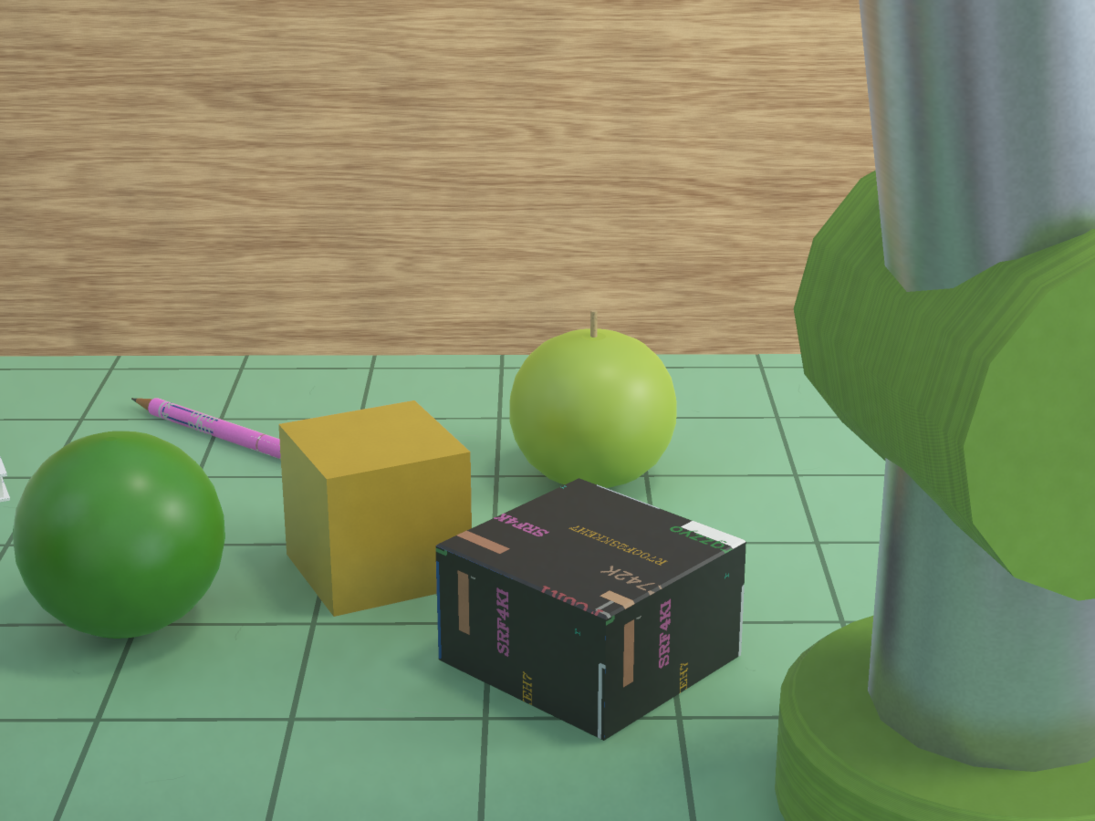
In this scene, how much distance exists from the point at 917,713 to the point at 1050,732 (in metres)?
0.033

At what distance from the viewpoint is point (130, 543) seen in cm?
55.6

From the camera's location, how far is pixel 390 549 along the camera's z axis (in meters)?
0.606

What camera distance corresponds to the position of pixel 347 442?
0.613 m

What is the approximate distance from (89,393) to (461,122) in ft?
1.240

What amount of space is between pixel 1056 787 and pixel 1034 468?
9.5 cm

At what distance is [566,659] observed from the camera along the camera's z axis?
0.536m

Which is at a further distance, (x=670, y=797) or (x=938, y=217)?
(x=670, y=797)

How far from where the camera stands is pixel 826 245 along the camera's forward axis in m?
0.471

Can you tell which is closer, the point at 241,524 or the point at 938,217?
the point at 938,217

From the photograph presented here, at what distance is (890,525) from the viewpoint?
467mm

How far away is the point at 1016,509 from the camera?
41.0 cm

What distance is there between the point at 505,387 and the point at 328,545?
0.697ft

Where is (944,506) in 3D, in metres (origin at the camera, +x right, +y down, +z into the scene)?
(0.095, 0.023, 0.433)

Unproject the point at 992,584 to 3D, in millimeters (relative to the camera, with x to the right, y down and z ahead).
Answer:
(108, 42, 442)

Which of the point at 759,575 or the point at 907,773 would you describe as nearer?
the point at 907,773

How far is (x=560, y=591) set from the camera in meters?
0.534
